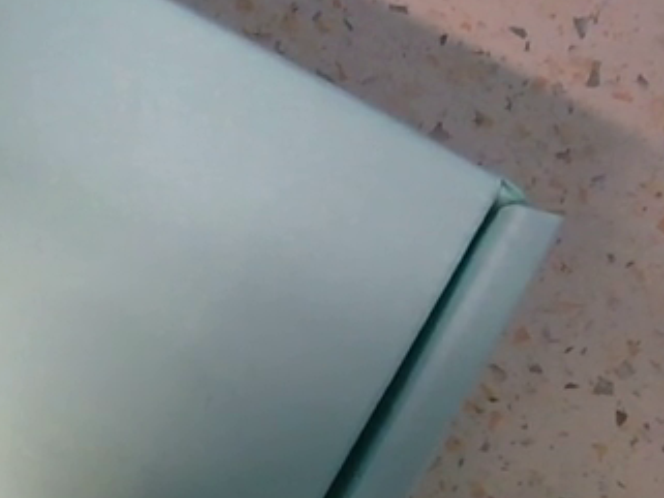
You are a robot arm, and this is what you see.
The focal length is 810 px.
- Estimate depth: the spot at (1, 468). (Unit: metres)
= 0.089
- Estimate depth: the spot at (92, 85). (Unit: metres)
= 0.092
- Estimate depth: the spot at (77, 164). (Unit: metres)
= 0.091
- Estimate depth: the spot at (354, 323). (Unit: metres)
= 0.091
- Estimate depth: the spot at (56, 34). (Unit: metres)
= 0.092
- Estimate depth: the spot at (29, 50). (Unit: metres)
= 0.092
